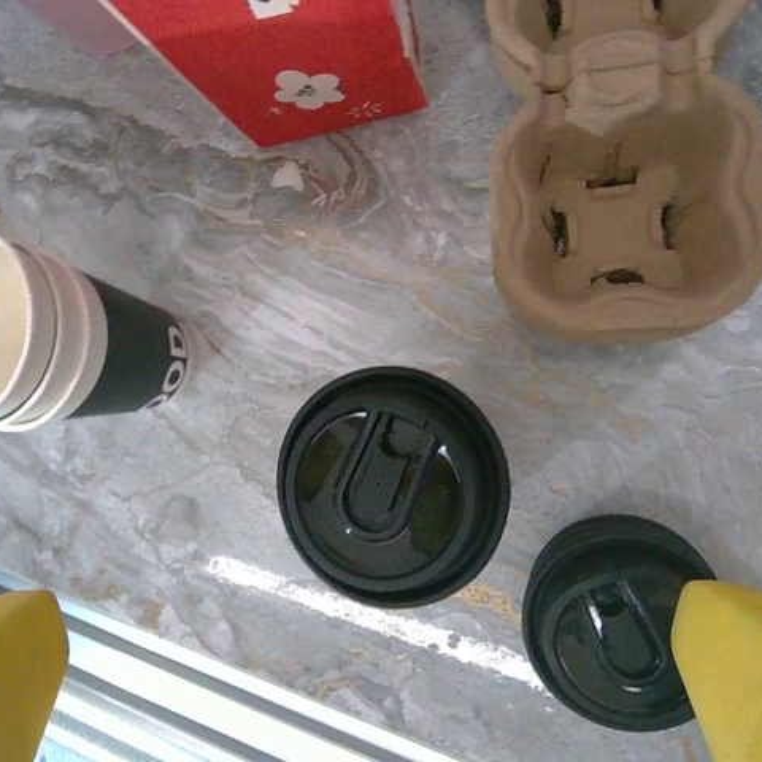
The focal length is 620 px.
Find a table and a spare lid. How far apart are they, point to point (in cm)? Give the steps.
Table: pixel (221, 238), depth ≈ 38.7 cm
Spare lid: pixel (616, 621), depth ≈ 26.1 cm
Gap across the image ≈ 27.4 cm
Depth gap = 38.7 - 26.1 = 12.6 cm
Distance = √(gap across the image² + depth gap²) = √(27.4² + 12.6²) = 30.2 cm
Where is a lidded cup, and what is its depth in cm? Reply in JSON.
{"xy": [392, 484], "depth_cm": 21.5}
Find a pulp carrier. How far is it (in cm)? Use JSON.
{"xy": [632, 191], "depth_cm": 28.5}
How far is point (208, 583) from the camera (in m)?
0.373
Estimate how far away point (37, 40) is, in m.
0.446
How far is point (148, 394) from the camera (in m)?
0.348
